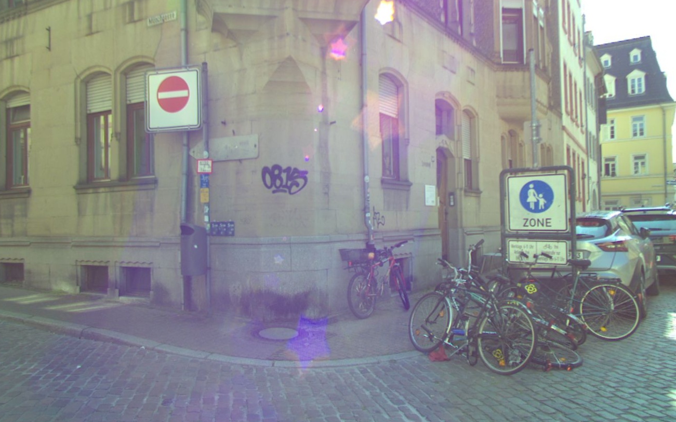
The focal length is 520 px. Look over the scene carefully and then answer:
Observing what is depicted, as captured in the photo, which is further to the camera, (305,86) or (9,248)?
(9,248)

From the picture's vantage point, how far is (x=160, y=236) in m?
7.78

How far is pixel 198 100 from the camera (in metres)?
7.30

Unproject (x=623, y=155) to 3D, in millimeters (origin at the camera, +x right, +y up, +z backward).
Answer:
(21783, 4176, -42242)

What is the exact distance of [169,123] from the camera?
7.33m

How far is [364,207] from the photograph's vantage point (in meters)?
8.36

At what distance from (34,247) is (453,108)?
926cm

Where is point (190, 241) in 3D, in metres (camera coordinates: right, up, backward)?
(-2.00, -0.41, -6.88)

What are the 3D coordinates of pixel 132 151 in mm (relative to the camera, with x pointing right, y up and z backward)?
(-3443, 975, -8406)

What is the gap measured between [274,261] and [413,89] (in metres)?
4.85

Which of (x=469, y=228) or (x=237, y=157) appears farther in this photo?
(x=469, y=228)

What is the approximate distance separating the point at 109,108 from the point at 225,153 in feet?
9.57

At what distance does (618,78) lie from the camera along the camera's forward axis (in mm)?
42875

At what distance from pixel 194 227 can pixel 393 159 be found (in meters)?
4.35

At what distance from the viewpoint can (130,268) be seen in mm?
8217

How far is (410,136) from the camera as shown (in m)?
9.92

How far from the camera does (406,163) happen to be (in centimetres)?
988

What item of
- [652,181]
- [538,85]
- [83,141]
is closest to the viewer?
[83,141]

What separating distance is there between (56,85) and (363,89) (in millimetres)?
5500

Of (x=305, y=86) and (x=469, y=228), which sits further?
(x=469, y=228)

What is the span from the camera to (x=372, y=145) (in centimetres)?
871

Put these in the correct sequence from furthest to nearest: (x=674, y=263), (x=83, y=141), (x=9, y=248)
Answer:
(x=674, y=263), (x=9, y=248), (x=83, y=141)

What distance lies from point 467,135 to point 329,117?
646 cm
